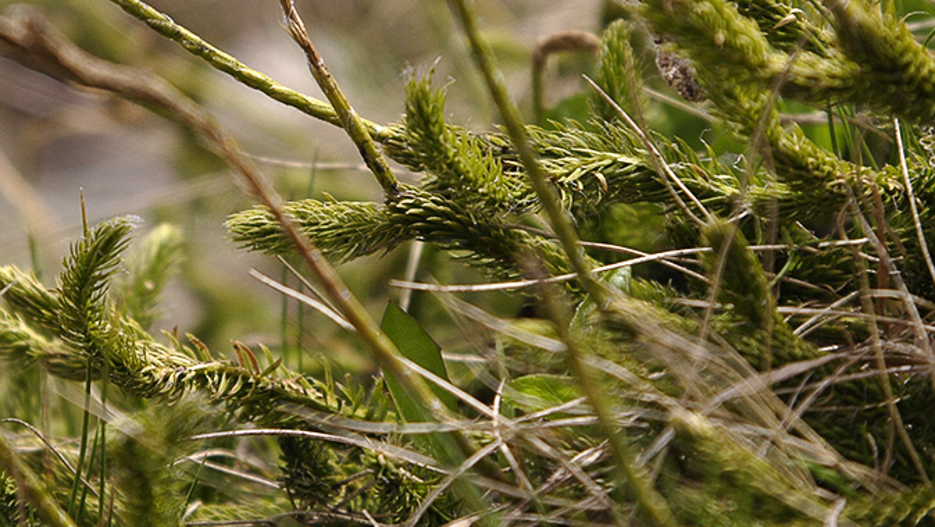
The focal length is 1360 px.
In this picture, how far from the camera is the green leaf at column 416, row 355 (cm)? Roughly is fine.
It's roughly 21 cm from the lens.
